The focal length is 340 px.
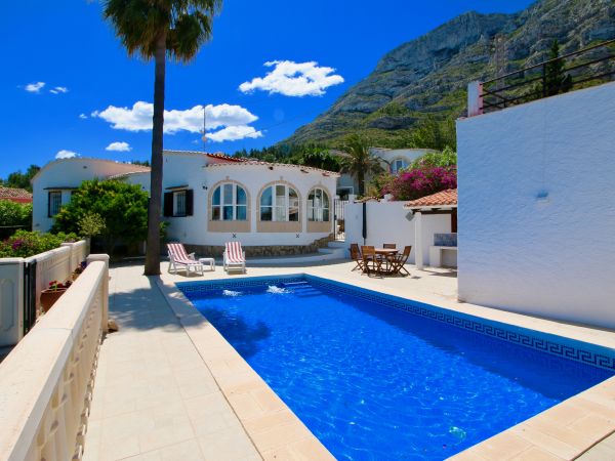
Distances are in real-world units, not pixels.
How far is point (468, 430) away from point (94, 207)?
59.8 ft

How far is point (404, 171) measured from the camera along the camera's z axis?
21.9 meters

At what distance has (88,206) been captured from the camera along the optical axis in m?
17.2

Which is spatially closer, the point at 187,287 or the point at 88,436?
the point at 88,436

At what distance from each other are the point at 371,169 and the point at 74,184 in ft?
91.9

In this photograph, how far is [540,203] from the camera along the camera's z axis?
780 cm

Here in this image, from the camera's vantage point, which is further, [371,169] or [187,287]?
[371,169]

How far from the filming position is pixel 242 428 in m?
3.48

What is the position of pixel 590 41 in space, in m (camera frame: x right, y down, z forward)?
(49.75, -33.19, 61.59)

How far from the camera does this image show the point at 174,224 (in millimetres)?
21193

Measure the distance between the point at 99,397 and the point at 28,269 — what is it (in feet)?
8.66

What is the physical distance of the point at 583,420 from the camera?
3.77 metres

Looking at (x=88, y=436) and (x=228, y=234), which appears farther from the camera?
(x=228, y=234)

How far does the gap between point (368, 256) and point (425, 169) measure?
7633 millimetres

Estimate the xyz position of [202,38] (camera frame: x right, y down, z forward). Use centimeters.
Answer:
(-419, -767, 1368)

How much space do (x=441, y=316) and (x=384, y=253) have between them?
5.17 metres

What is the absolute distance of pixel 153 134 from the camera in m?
13.1

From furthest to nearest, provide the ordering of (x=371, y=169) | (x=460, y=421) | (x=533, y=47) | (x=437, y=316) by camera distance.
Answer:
(x=533, y=47)
(x=371, y=169)
(x=437, y=316)
(x=460, y=421)

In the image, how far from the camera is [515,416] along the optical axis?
463cm

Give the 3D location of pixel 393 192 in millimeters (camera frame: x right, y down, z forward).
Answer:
(4936, -2213, 19998)

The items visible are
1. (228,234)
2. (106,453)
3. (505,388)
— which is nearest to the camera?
(106,453)

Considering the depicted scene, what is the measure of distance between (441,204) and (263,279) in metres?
7.61

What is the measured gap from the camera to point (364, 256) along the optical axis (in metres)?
14.0
